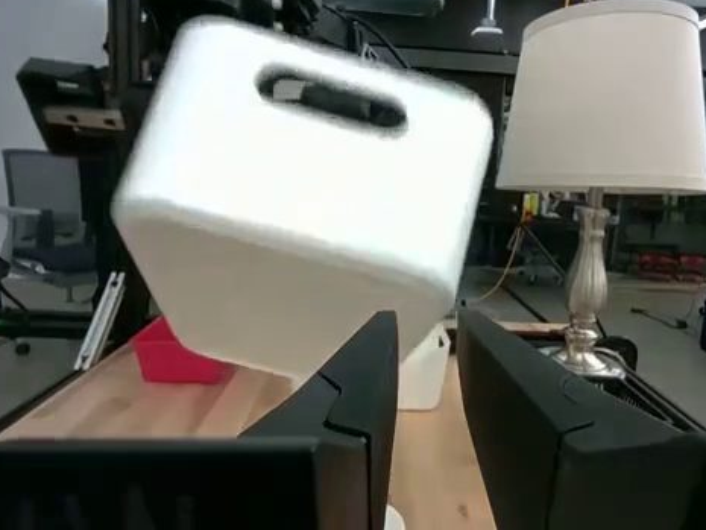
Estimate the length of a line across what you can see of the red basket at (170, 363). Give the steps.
Physical span ≈ 10.7 cm
Edge pixels: (136, 337), (205, 384)
Apparent span = √((205 − 136)² + (384 − 337)²) = 83 px
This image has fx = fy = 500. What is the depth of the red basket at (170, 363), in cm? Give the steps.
Depth = focal length × physical span ÷ apparent span = 500 × 10.7 ÷ 83 = 64.5 cm
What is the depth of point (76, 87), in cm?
26.2
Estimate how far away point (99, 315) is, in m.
0.703
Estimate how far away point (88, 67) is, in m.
0.263
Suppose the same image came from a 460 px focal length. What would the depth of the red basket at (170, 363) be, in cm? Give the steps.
Depth = focal length × physical span ÷ apparent span = 460 × 10.7 ÷ 83 = 59.3 cm
